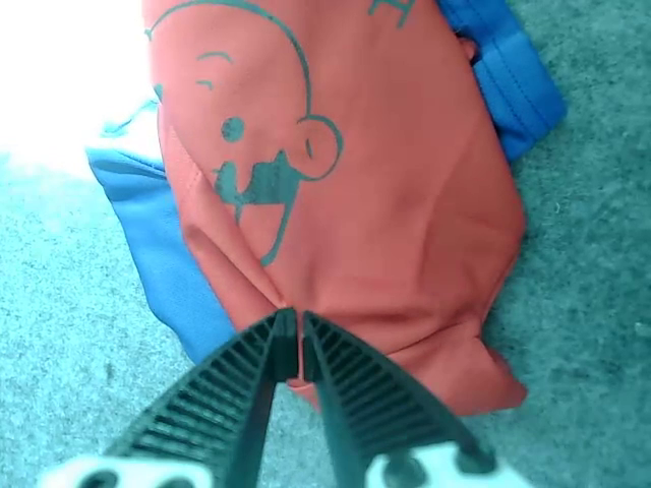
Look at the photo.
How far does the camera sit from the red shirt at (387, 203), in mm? 195 millimetres
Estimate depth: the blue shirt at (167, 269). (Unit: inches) 8.5 inches
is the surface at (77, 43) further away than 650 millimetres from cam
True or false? false
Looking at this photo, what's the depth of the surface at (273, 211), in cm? 19.0 centimetres
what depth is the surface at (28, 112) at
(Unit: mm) 269 millimetres
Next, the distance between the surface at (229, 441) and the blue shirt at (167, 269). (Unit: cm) 14.5 centimetres
